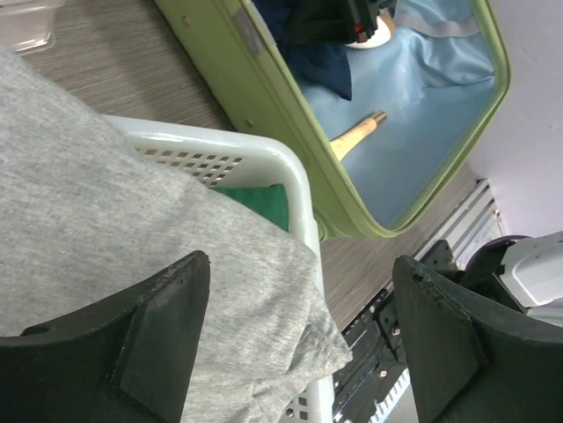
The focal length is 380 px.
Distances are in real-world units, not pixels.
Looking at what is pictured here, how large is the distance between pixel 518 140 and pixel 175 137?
620 millimetres

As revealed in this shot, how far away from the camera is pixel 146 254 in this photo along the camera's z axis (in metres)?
0.19

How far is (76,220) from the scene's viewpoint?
0.17 meters

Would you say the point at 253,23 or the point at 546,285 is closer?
the point at 253,23

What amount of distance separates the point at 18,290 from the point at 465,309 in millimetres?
175

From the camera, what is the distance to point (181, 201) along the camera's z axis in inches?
7.97

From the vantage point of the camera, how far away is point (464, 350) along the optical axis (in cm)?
7.9

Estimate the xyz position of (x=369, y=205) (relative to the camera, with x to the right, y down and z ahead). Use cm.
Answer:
(9.6, -0.6, 40.8)

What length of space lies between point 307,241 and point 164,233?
0.406ft

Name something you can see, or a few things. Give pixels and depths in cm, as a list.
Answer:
- grey garment [40,175]: 16.7 cm

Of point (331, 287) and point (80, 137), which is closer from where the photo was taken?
point (80, 137)

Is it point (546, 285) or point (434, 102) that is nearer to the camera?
point (546, 285)

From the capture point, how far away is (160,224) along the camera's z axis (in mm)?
192

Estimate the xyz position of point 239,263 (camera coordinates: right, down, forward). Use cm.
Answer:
(-2.4, 3.0, 22.1)

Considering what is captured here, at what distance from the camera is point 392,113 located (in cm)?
52.9

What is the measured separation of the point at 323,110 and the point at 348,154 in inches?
2.57

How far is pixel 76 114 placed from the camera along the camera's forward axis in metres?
0.17

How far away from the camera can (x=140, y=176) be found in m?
0.19
